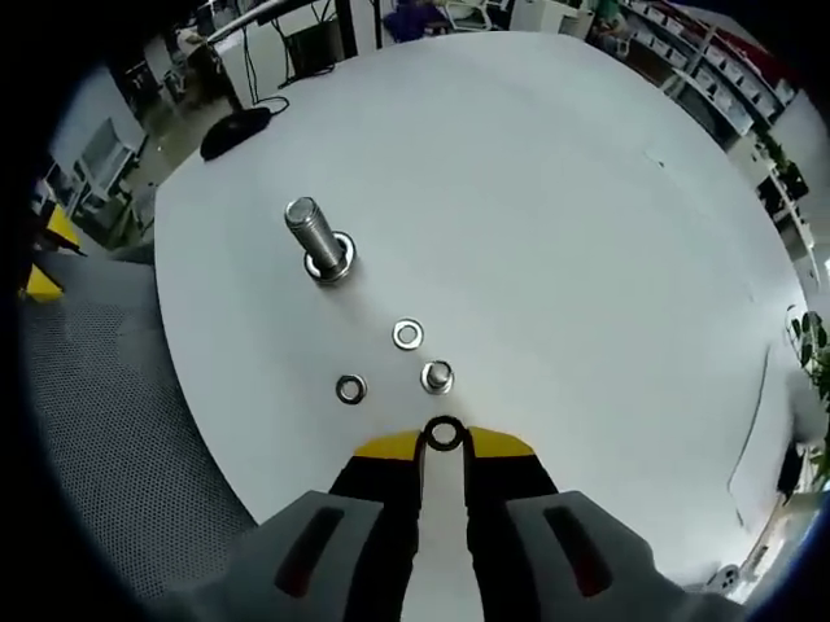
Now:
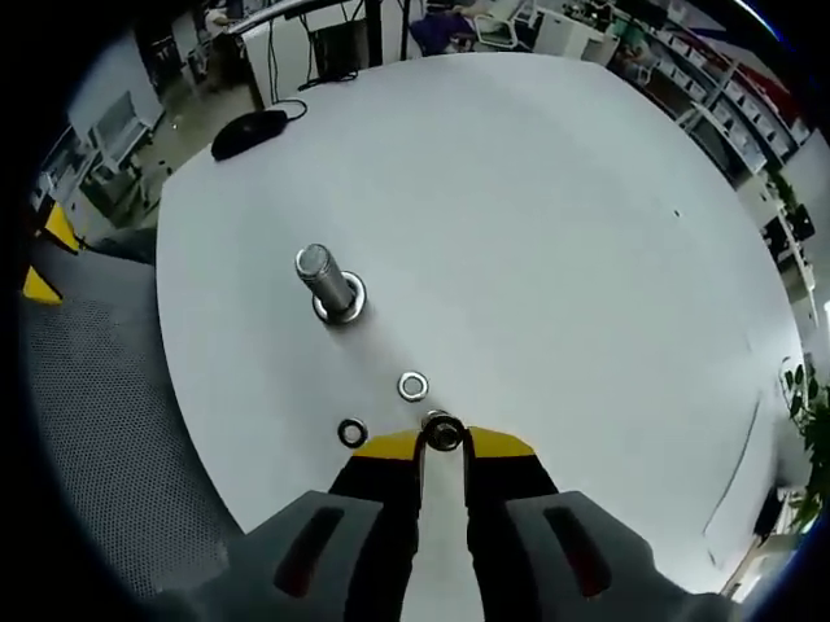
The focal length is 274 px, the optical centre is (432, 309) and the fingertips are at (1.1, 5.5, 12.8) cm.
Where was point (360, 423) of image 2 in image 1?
[359, 379]
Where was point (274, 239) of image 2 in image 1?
[265, 223]
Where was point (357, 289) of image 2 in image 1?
[346, 246]
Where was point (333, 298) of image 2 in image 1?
[322, 252]
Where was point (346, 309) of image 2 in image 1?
[337, 265]
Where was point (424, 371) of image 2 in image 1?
[418, 319]
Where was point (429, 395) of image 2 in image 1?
[425, 343]
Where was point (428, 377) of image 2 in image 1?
[423, 326]
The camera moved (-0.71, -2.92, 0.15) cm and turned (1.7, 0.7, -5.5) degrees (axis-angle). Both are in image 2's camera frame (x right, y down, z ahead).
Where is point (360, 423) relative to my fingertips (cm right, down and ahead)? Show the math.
Match in image 1: (359, 379)
Lens distortion: too large to triangulate
Depth by eye ≈ 15.7 cm
Right of the camera ≈ -4.5 cm
Down from the camera ≈ 7.2 cm
From the fingertips = (right, down, depth) - fingertips = (-4.5, 7.2, 15.7) - (1.1, 5.5, 12.8) = (-5.6, 1.7, 2.9) cm
If I closed now, would that point be between the fingertips? no
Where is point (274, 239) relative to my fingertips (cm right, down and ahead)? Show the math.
Match in image 1: (265, 223)
Lens distortion: too large to triangulate
Depth by eye ≈ 19.8 cm
Right of the camera ≈ -13.4 cm
Down from the camera ≈ -6.0 cm
From the fingertips = (right, down, depth) - fingertips = (-13.4, -6.0, 19.8) - (1.1, 5.5, 12.8) = (-14.5, -11.5, 7.0) cm
If I closed now, would that point be between the fingertips? no
